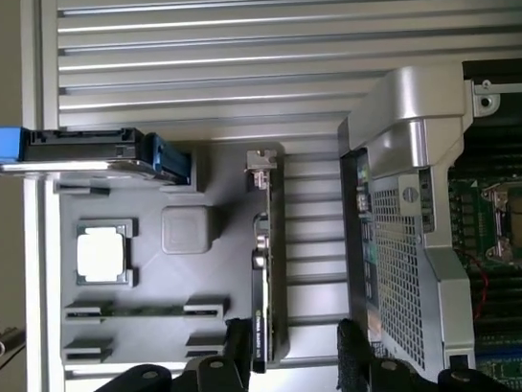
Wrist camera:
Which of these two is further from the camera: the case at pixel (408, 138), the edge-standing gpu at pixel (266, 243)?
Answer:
That would be the edge-standing gpu.
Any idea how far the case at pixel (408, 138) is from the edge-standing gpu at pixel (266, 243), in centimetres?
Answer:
13.0 cm
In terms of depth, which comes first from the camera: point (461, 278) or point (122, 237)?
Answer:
point (461, 278)
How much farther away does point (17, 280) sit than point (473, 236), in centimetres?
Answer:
Approximately 88.5 cm.
